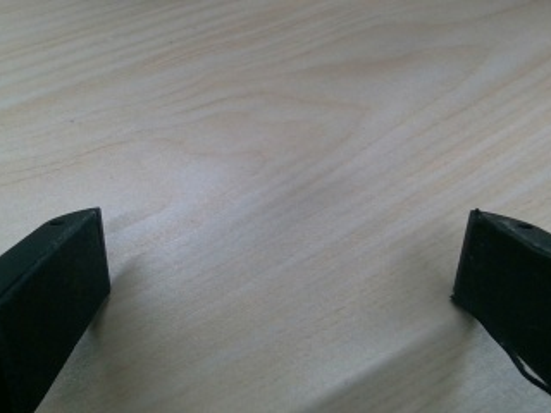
In this picture, how far from the camera is the surface at (247, 69)? [cm]
Answer: around 13.5 centimeters
Looking at this photo, what's the depth of the surface at (6, 24)? [cm]
Answer: around 14.0 centimeters
Tell me the distance from the viewpoint to the surface at (381, 164). [cm]
Answer: around 11.9 centimeters
For this image, determine the depth of the surface at (395, 291). [cm]
Answer: around 10.1 centimeters
From the surface at (324, 338), how far is the surface at (395, 291)? [cm]
Answer: around 2.3 centimeters
What is the distance between the camera and the surface at (324, 338)? [cm]
Answer: around 9.5 centimeters
